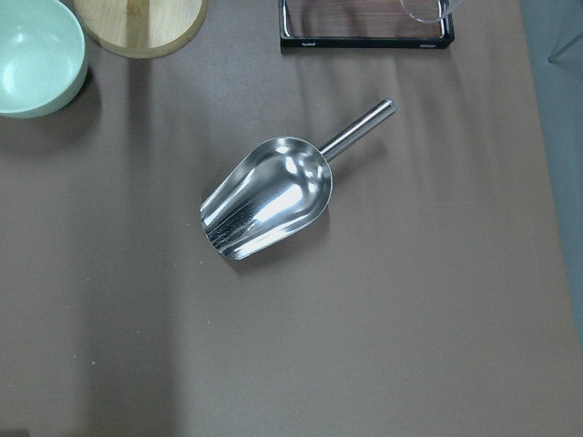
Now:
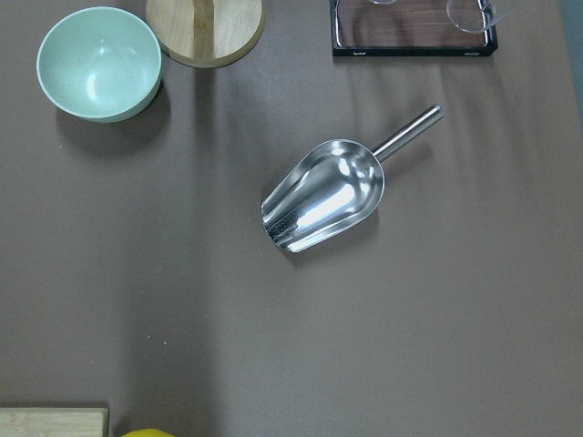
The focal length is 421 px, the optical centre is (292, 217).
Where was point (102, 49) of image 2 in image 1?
[20, 37]
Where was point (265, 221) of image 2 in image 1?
[205, 225]
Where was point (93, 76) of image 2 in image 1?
[12, 67]
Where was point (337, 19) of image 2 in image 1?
[285, 7]
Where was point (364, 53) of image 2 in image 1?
[314, 43]
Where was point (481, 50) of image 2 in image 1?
[437, 42]
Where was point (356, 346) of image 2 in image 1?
[306, 359]
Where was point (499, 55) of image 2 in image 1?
[456, 47]
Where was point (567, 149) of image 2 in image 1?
[525, 146]
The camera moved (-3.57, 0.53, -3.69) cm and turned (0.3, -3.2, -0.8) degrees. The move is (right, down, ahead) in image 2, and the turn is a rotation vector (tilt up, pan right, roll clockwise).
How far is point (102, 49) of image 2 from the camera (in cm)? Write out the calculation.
In image 1: (20, 37)
Lens distortion: small
Without the rotation = (20, 37) rotated by (-0.3, 3.2, 0.8) degrees = (55, 42)
Parallax in x = 55 - 102 = -47 px
Pixels from centre = 55 - 292 = -237 px
Depth = (focal length * move right - pixels from centre * move ahead) / parallax = (421 * (-3.57) - (-237) * (-3.69)) / (-47) = (-1502.97 - 874.53) / (-47) = -2377.5 / (-47) = 50.6 cm
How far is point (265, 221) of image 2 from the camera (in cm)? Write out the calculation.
In image 1: (205, 225)
Lens distortion: small
Without the rotation = (205, 225) rotated by (-0.3, 3.2, 0.8) degrees = (229, 226)
Parallax in x = 229 - 265 = -36 px
Pixels from centre = 229 - 292 = -63 px
Depth = (focal length * move right - pixels from centre * move ahead) / parallax = (421 * (-3.57) - (-63) * (-3.69)) / (-36) = (-1502.97 - 232.47) / (-36) = -1735.44 / (-36) = 48.2 cm
